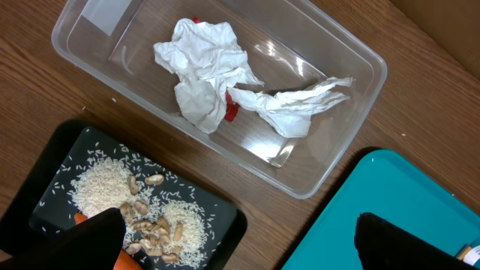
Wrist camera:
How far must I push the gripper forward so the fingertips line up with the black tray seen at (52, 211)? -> 7.1 inches
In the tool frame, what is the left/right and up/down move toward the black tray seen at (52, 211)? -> 10.2 inches to the left, 6.5 inches down
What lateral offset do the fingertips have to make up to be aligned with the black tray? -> 10.2 inches to the left
